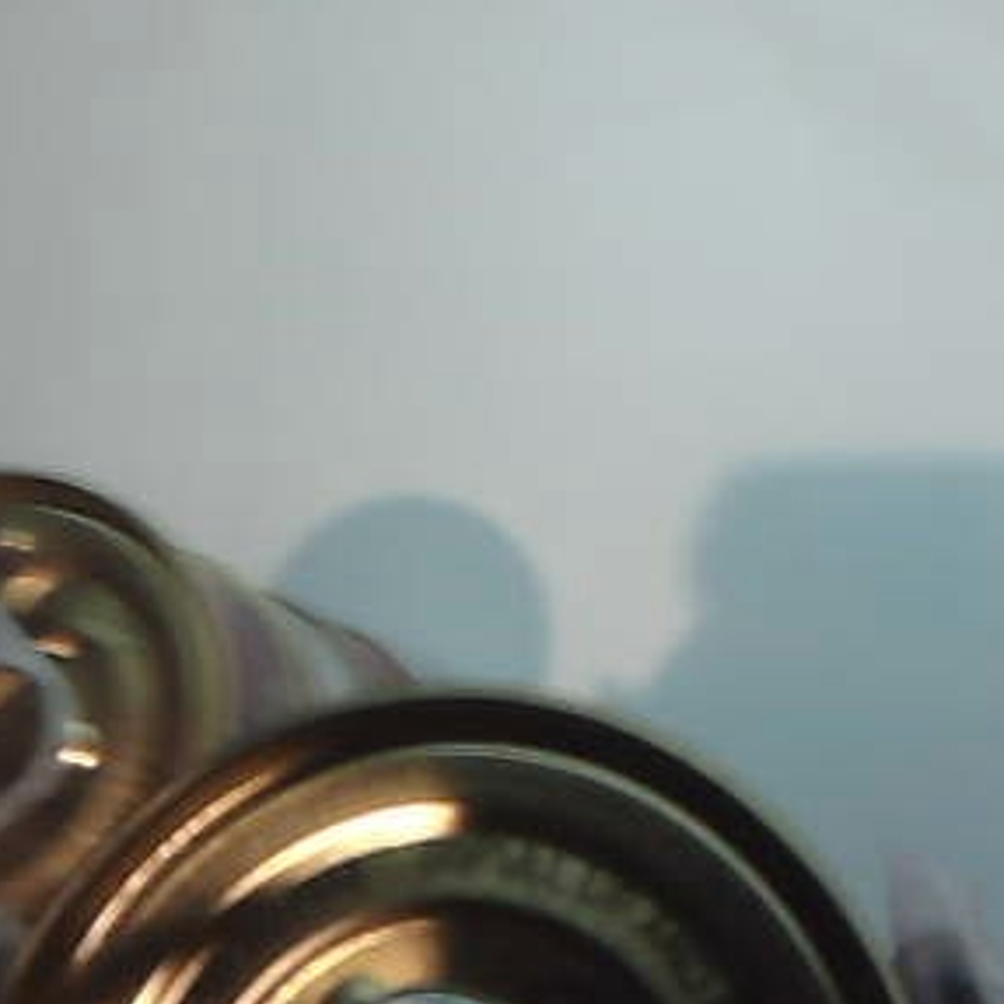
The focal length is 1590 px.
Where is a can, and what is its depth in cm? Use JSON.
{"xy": [467, 942], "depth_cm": 9.1}
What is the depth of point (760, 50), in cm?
32.7
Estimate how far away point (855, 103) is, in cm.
32.0
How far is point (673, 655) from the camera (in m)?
0.294
